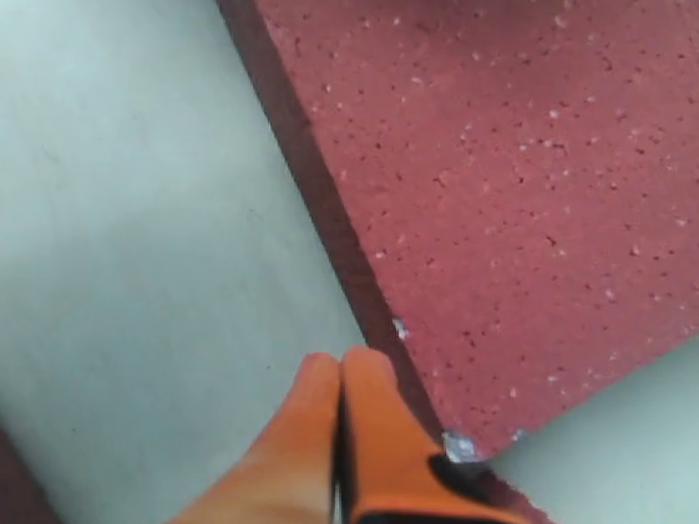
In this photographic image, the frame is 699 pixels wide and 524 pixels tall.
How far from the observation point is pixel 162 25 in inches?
7.28

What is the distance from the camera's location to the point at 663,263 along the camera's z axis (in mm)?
166

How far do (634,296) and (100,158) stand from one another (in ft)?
0.510

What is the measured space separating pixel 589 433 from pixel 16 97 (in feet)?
0.694

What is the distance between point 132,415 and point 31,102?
0.096m

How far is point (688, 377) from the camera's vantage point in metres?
0.224

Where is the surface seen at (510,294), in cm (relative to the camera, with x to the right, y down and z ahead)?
(4.1, 0.8, 15.7)

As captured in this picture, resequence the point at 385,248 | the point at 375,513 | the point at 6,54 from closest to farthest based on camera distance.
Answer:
the point at 375,513 → the point at 385,248 → the point at 6,54

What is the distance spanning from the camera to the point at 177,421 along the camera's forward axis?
0.187m

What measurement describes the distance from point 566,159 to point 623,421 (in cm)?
10.8

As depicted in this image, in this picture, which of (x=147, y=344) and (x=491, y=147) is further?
(x=147, y=344)

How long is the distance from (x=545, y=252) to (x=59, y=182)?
0.138 m

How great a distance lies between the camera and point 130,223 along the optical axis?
18.4 centimetres

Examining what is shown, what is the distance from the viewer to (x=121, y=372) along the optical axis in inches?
7.22

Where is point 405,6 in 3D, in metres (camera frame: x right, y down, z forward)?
(0.014, -0.063, 0.150)

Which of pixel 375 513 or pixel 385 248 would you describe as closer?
pixel 375 513

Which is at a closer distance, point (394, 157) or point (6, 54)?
point (394, 157)

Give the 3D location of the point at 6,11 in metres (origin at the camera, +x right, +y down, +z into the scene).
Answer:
(-0.099, -0.072, 0.176)

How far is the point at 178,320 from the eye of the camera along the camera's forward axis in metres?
0.187

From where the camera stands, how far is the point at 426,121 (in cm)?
15.2

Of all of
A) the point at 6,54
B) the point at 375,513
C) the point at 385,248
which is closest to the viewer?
the point at 375,513

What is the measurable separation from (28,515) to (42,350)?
44 mm

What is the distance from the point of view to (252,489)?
2.85 inches
